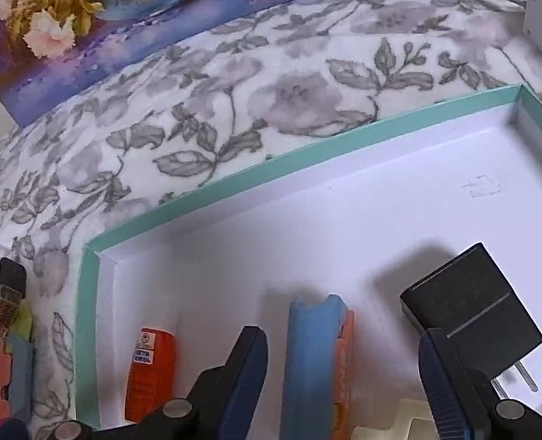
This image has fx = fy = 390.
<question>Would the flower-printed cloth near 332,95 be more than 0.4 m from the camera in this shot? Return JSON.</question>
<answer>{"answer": false}</answer>
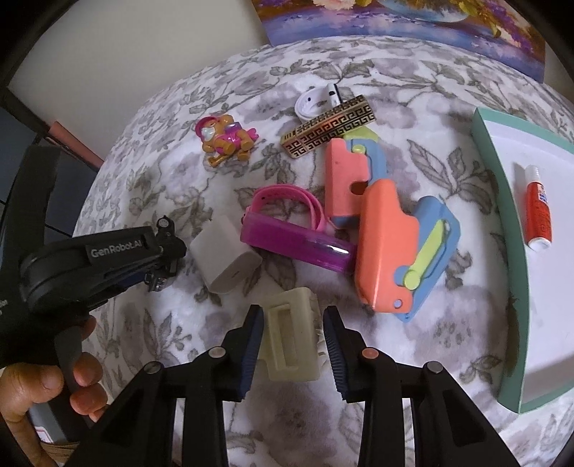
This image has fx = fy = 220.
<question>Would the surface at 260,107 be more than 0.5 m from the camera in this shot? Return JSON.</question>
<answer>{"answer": false}</answer>
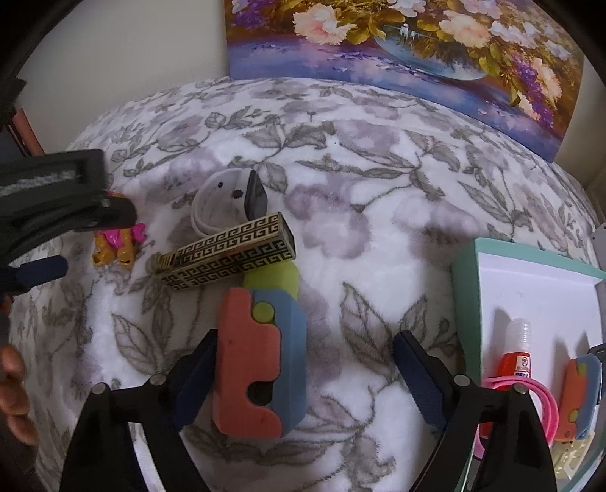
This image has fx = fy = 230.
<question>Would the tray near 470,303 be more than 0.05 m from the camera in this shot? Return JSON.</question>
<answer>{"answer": true}</answer>
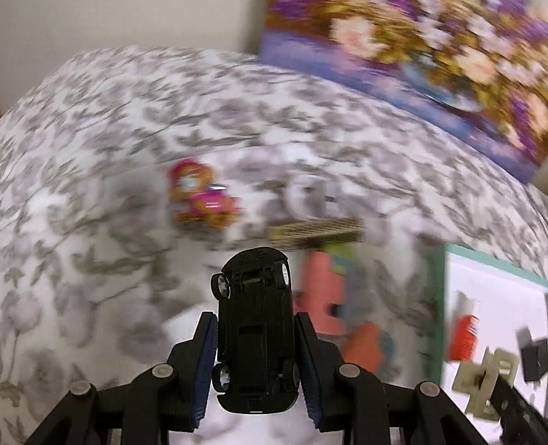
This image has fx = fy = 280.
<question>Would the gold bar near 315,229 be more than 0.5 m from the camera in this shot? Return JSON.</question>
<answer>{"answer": false}</answer>
